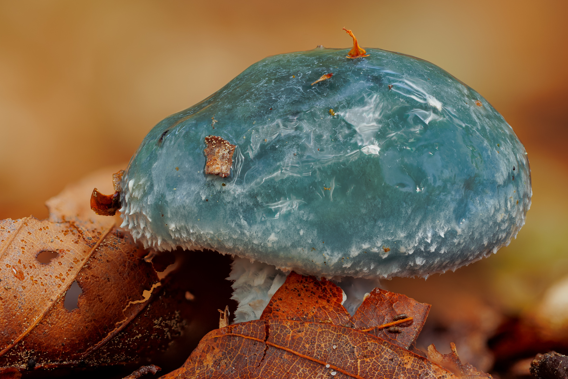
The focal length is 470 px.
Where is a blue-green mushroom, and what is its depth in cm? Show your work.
Location: (333, 170)
Edges: (122, 178), (529, 167)
Size in pixels = sqrt((529 - 122)^2 + (178 - 167)^2) = 407 px
Actual size: about 4.0 cm
Depth = focal length * actual size / size in pixels = 470 * 4.0 / 407 = 4.6 cm
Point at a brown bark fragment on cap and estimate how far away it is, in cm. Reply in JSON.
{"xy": [218, 156], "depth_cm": 4.6}
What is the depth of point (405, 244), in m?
0.045
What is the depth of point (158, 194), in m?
0.048
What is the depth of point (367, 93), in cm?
4.8
